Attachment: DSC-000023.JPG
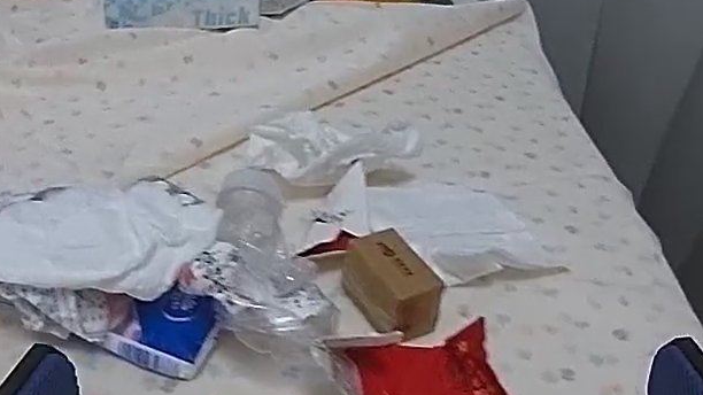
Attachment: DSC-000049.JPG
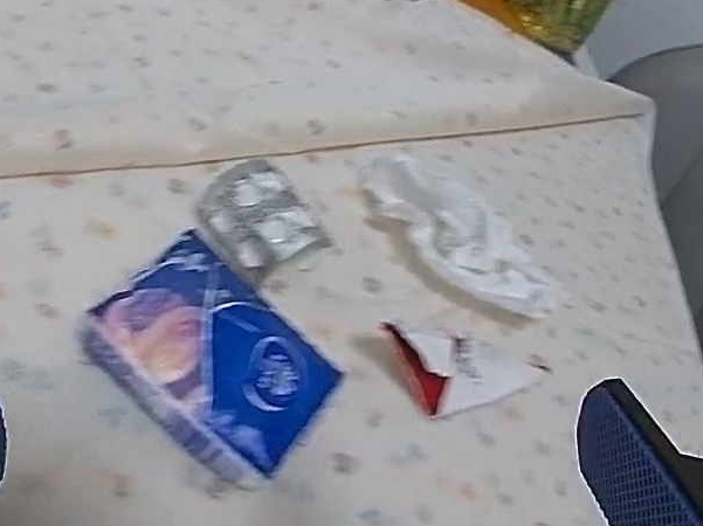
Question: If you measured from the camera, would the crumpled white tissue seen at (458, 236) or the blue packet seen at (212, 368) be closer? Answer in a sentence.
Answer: The blue packet is closest.

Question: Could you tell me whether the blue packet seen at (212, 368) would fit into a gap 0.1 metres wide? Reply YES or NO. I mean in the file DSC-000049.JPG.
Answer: YES

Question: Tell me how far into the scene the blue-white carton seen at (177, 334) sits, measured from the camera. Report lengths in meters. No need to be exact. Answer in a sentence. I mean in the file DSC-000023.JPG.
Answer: That's 0.29 metres.

